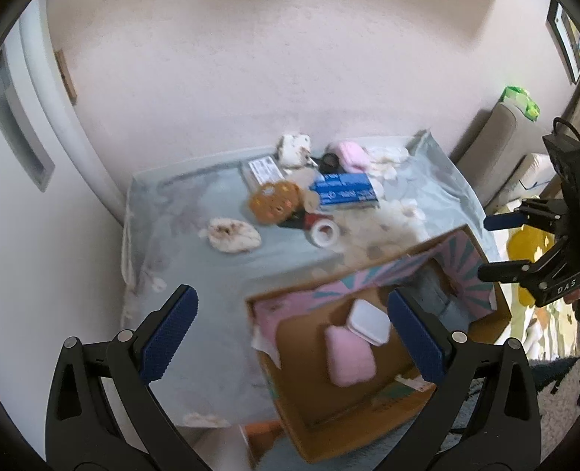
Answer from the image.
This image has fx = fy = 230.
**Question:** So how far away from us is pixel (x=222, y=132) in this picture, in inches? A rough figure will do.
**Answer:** Looks like 13 inches.

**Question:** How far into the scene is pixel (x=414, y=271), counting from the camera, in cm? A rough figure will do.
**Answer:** Estimated at 30 centimeters.

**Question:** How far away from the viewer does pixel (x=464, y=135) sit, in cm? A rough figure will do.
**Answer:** Estimated at 49 centimeters.

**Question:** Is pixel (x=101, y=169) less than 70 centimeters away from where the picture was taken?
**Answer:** yes

